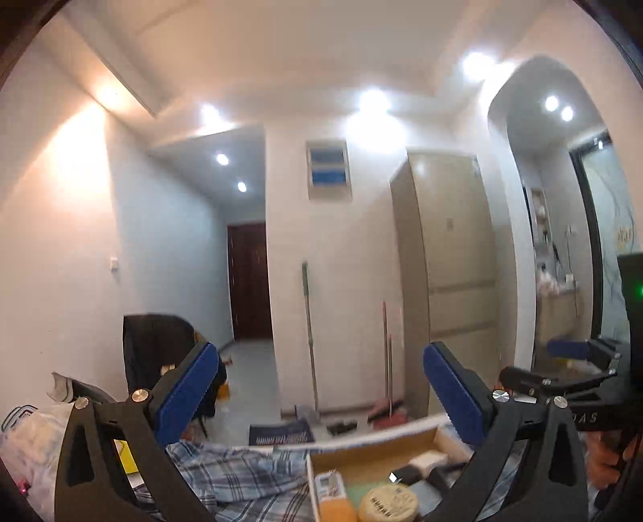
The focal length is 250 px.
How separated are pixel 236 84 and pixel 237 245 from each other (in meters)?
3.202

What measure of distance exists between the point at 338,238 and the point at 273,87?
1270mm

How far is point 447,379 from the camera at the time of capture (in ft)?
0.278

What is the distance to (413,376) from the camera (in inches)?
58.05

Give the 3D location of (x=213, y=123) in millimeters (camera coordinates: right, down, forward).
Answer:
(-952, -1305, 1746)

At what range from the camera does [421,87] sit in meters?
1.493

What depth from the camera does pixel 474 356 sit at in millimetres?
1219

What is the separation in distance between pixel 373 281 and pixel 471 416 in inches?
66.13

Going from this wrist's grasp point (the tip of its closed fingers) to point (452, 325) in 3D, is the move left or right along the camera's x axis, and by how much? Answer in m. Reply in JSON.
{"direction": "right", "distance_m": 0.740}

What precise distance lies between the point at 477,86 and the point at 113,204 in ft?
10.007

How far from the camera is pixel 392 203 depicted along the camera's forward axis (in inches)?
67.71

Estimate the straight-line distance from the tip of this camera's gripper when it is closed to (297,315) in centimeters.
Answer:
159.2

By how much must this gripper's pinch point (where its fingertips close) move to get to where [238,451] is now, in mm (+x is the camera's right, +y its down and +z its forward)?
(-152, 299, 219)

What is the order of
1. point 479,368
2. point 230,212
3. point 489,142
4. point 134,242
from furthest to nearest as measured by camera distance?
point 230,212 → point 134,242 → point 489,142 → point 479,368

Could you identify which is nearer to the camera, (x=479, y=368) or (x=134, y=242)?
(x=479, y=368)

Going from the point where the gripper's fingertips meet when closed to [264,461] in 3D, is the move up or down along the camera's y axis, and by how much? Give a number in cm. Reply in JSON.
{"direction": "down", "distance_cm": 29.2}

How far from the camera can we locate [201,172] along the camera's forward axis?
2.645 meters

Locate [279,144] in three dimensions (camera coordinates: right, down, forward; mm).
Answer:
(-332, -1012, 1767)

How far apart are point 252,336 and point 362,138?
144.62 inches

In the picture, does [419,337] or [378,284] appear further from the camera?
[378,284]

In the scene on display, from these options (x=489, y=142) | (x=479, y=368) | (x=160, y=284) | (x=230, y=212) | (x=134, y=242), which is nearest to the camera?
(x=479, y=368)

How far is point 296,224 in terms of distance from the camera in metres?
1.735

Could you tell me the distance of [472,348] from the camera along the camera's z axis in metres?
1.220

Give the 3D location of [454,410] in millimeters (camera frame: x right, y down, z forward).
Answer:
(53, 55, 75)

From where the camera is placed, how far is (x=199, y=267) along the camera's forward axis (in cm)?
312.9

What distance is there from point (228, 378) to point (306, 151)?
8.033 ft
